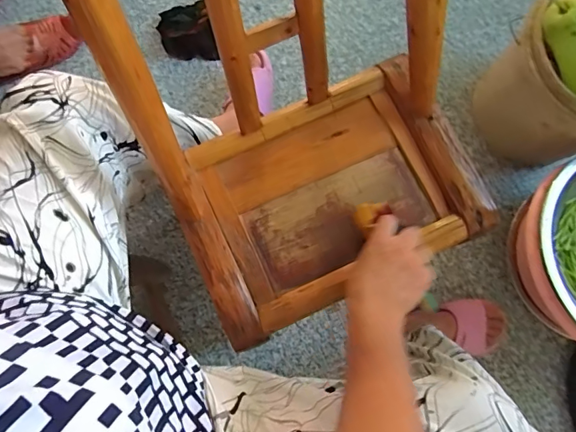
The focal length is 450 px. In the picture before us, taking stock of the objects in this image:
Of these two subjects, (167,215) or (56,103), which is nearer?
(56,103)

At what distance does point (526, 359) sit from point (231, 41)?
776 millimetres

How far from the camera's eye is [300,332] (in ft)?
2.781

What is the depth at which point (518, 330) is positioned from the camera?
2.828ft

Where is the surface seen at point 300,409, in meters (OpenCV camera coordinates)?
(0.012, 0.194, 0.461)

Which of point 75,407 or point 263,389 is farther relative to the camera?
point 263,389

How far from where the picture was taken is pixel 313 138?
0.602 metres

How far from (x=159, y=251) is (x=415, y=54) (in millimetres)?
581

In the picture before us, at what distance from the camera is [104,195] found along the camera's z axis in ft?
1.718

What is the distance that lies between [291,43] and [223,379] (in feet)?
2.314

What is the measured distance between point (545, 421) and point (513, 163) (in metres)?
0.470

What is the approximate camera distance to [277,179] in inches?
23.23

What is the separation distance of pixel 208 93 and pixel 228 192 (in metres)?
0.406

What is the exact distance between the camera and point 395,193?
588 millimetres

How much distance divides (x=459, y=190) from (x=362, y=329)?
249mm

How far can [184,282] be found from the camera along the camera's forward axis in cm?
85.7

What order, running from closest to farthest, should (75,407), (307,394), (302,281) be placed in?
(75,407), (307,394), (302,281)

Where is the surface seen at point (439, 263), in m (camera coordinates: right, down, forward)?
(0.284, 0.088, 0.869)

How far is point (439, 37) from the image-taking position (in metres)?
0.489

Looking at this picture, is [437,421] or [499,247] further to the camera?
[499,247]

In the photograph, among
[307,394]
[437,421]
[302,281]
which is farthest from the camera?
[302,281]

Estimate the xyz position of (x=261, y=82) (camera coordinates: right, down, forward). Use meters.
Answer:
(-0.053, -0.258, 0.870)

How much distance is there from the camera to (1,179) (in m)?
0.471
